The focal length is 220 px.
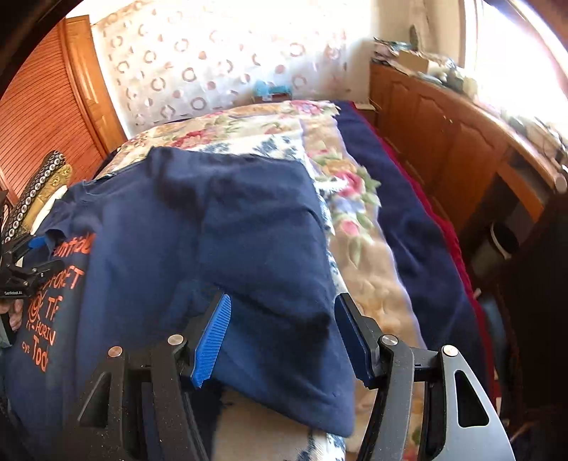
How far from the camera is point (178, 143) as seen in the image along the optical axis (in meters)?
0.932

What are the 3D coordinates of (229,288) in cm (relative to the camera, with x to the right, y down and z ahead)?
(-3.4, 2.9, 13.7)

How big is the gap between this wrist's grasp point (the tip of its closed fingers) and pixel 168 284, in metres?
0.088

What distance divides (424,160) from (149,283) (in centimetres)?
150.2

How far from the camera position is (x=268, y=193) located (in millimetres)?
176

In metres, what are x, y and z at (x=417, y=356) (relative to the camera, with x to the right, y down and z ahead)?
(0.051, 0.042, 0.063)

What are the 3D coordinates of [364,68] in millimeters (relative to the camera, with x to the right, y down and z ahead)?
(717, -1529, 1363)

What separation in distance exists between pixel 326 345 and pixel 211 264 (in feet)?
0.303

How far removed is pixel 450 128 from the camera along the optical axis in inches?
30.26

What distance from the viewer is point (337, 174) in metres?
0.625

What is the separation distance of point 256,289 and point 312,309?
0.119ft

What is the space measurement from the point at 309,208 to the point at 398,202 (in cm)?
48.2

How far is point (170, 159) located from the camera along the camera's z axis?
0.225 meters

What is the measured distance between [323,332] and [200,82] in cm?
206.3

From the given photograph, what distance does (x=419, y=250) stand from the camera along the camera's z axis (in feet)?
1.456

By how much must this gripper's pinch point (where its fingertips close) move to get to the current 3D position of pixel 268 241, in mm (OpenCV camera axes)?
(-11, -38, 25)

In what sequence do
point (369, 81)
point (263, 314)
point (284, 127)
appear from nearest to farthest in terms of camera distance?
point (263, 314), point (284, 127), point (369, 81)

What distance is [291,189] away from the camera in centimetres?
18.1

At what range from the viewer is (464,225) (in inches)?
34.49

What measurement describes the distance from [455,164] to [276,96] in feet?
4.463

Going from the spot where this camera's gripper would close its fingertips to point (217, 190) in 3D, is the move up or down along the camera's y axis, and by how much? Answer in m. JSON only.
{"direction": "up", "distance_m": 0.082}

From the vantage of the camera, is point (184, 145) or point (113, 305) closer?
point (113, 305)

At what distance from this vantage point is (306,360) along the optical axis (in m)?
0.109

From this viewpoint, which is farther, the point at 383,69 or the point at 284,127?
the point at 383,69

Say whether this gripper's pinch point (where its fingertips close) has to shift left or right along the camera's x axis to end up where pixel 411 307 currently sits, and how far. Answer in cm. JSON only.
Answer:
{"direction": "right", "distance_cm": 25.7}

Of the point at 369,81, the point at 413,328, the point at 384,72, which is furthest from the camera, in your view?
the point at 369,81
